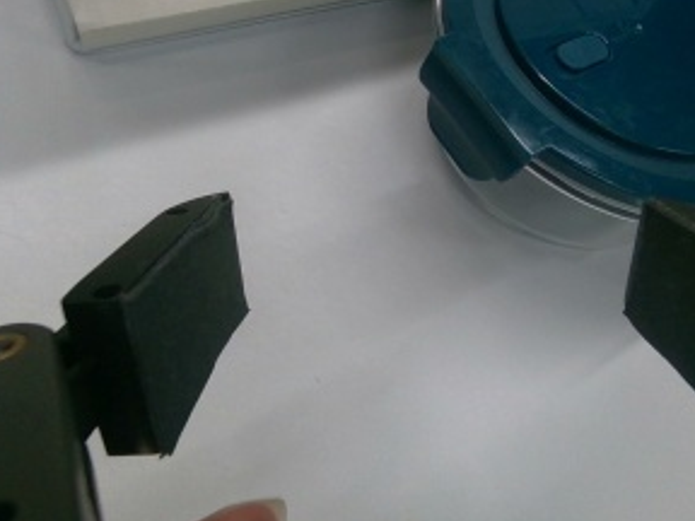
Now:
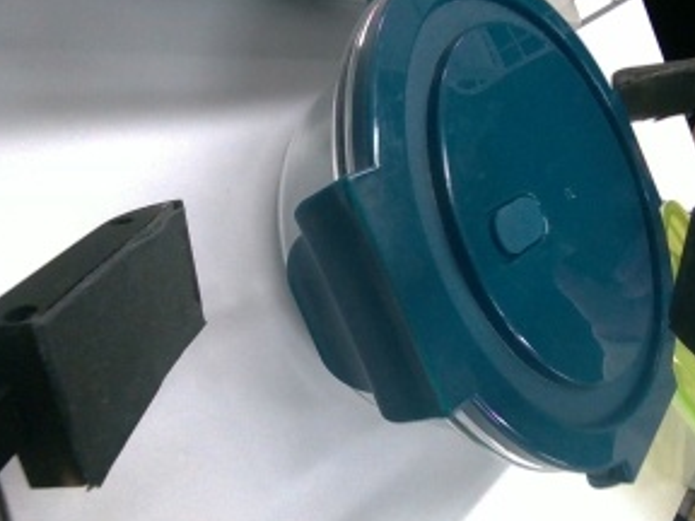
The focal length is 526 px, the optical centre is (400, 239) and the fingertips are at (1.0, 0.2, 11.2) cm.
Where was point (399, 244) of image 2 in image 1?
[475, 67]
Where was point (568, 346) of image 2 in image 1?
[644, 121]
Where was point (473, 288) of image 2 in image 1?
[541, 88]
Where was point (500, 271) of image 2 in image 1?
[566, 79]
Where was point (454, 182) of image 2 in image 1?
[517, 32]
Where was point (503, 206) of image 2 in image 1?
[564, 42]
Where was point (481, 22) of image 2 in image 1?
out of view
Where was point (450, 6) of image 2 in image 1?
out of view
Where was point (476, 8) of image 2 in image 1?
out of view
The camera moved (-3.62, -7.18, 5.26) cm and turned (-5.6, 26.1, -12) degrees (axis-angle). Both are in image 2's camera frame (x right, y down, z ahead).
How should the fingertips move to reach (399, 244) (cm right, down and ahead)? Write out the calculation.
Match in image 1: (475, 67)
Lens distortion: small
Corrected for the turn = (475, 67) rotated by (5.6, -26.1, 12) degrees = (273, -3)
Parallax in y = -3 - 244 = -247 px
Pixels from centre = -3 - 239 = -242 px
Depth = (focal length * move down - pixels from centre * move ahead) / parallax = (526 * (-7.18) - (-242) * 5.26) / (-247) = (-3776.68 - (-1272.92)) / (-247) = -2503.76 / (-247) = 10.1 cm
Right of the camera = (x - centre x) * depth / focal length = (399 - 400) * 10.1 / 526 = 0.0 cm
Down from the camera = (y - centre y) * depth / focal length = (244 - 239) * 10.1 / 526 = 0.1 cm
Offset = (right, down, depth) - fingertips = (0.0, 0.1, 10.1) - (1.0, 0.2, 11.2) = (-1.0, -0.1, -1.1) cm
Is that point where the fingertips would close? yes
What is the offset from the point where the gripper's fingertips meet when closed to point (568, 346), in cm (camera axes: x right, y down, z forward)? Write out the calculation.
Match in image 1: (644, 121)
Lens distortion: small
Corrected for the turn = (644, 121) rotated by (5.6, -26.1, 12) degrees = (415, 106)
Parallax in y = 106 - 346 = -240 px
Pixels from centre = 106 - 239 = -133 px
Depth = (focal length * move down - pixels from centre * move ahead) / parallax = (526 * (-7.18) - (-133) * 5.26) / (-240) = (-3776.68 - (-699.58)) / (-240) = -3077.1 / (-240) = 12.8 cm
Right of the camera = (x - centre x) * depth / focal length = (568 - 400) * 12.8 / 526 = 4.1 cm
Down from the camera = (y - centre y) * depth / focal length = (346 - 239) * 12.8 / 526 = 2.6 cm
Offset = (right, down, depth) - fingertips = (4.1, 2.6, 12.8) - (1.0, 0.2, 11.2) = (3.1, 2.4, 1.6) cm
Is that point where the fingertips would close? no
